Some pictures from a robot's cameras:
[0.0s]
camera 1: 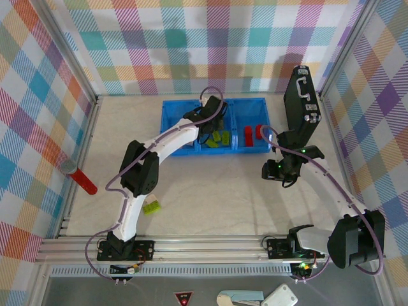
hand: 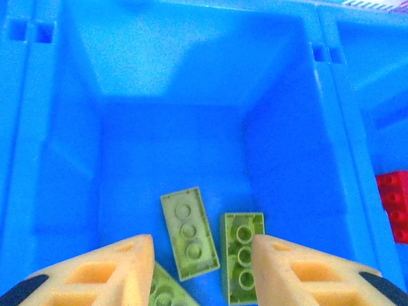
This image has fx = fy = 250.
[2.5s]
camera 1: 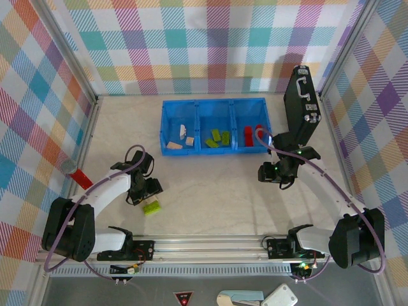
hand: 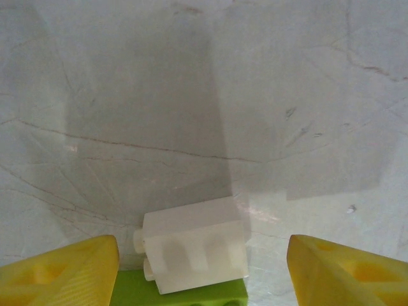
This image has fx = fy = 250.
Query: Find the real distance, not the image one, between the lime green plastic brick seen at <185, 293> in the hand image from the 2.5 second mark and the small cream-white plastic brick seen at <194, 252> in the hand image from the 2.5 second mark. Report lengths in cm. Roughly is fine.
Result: 2 centimetres
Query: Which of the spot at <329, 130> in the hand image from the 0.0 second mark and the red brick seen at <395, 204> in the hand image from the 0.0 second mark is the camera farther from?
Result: the red brick seen at <395, 204> in the hand image from the 0.0 second mark
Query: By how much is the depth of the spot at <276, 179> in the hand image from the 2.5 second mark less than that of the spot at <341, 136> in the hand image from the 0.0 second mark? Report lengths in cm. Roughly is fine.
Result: 2 centimetres
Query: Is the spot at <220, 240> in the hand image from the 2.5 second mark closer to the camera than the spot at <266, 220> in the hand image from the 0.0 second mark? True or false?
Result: true
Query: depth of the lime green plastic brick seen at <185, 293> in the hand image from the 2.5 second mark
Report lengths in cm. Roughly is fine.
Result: 10 centimetres
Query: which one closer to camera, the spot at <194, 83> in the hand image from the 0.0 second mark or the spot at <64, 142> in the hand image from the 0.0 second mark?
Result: the spot at <64, 142> in the hand image from the 0.0 second mark
